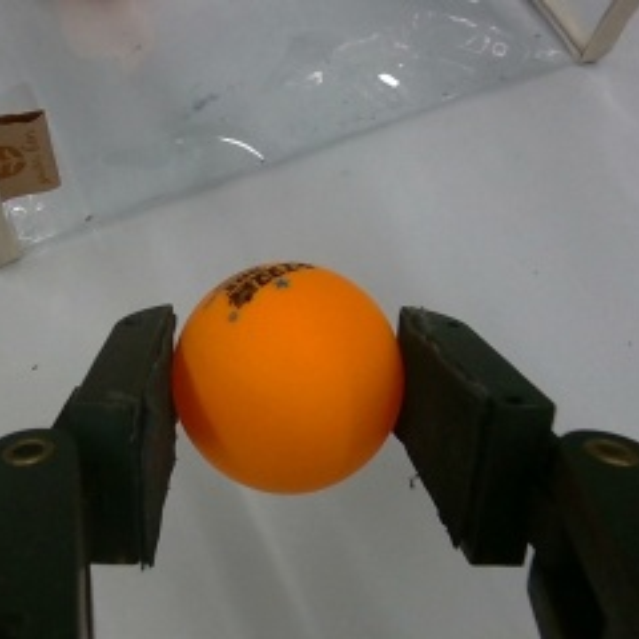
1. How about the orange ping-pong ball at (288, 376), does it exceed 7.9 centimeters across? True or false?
False
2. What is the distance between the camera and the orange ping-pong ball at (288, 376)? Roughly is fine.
7 centimeters
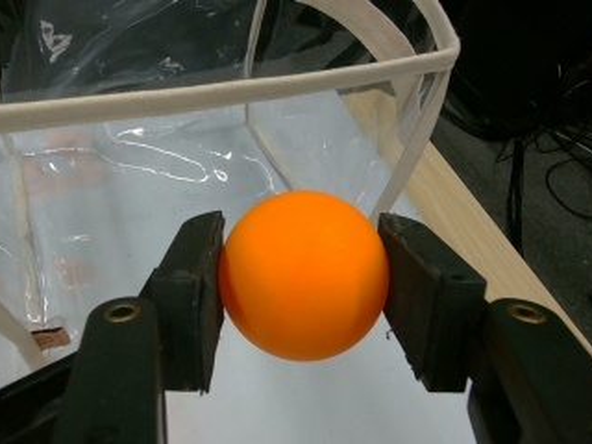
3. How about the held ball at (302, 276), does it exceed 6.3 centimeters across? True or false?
False
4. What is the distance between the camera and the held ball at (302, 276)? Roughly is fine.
8 centimeters
